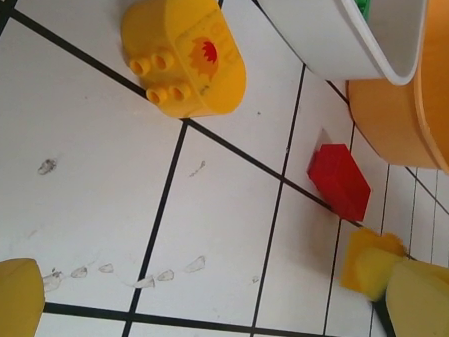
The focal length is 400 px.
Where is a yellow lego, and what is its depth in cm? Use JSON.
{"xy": [181, 48], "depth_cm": 16.9}
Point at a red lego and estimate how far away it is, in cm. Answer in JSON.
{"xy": [334, 172], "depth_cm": 28.9}
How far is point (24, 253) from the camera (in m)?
0.15
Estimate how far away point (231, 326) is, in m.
0.23
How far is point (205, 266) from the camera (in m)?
0.22
